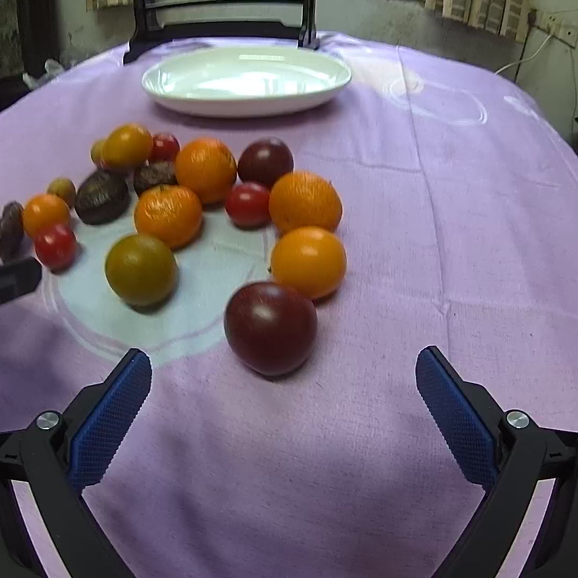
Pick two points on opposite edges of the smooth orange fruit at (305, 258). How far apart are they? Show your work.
Real size ~ 3.7 cm
Endpoints: (276, 244), (343, 276)
Size in the image = sqrt((343 - 276)**2 + (276 - 244)**2) = 74 px
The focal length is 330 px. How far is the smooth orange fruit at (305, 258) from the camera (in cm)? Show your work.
Depth = focal length * real size / size in the image = 330 * 3.7 / 74 = 16.5 cm
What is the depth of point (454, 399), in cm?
7.8
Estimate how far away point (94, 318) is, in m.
0.161
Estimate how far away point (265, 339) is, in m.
0.130
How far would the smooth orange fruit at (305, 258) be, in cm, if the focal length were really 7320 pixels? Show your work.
Depth = focal length * real size / size in the image = 7320 * 3.7 / 74 = 366.0 cm
